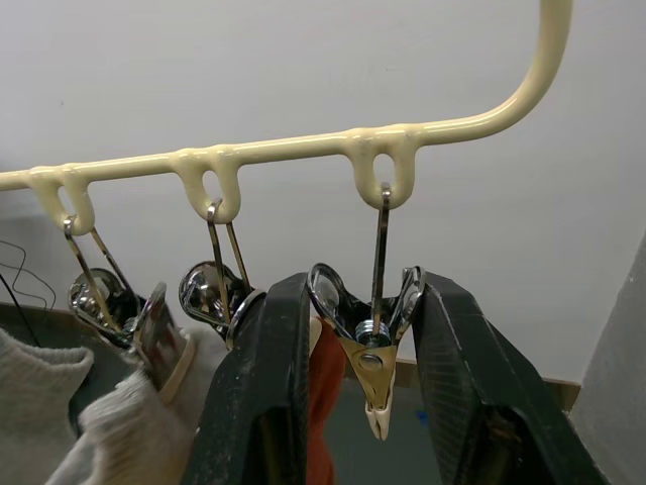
Operator: Need depth of the end clip at (373, 354) from the camera.
Robot: approximately 92mm
Operator: Find the depth of point (339, 298).
Robot: approximately 105mm
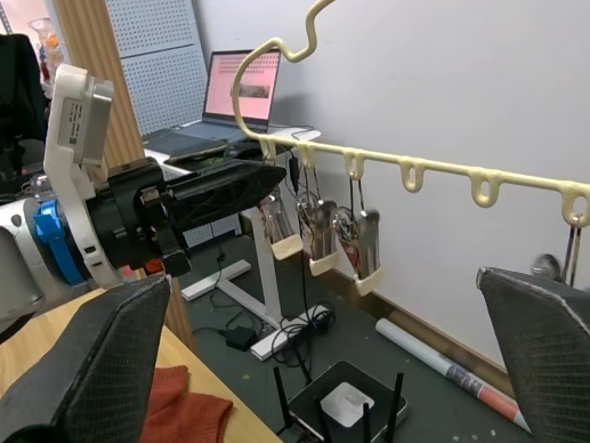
Operator: Need depth of the black router at (347, 407) from the camera.
Robot: approximately 1074mm
Operator: Find the depth of point (452, 380).
Robot: approximately 1179mm
